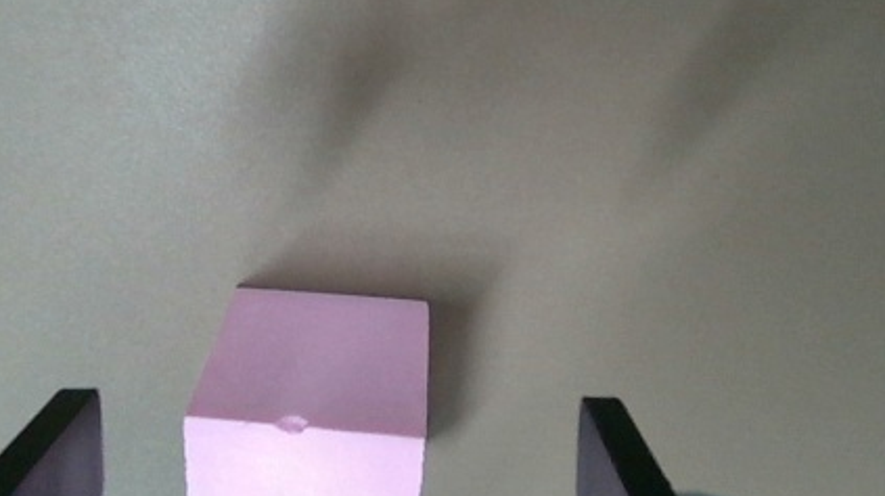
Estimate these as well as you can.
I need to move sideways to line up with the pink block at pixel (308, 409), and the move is 1 centimetre to the left.
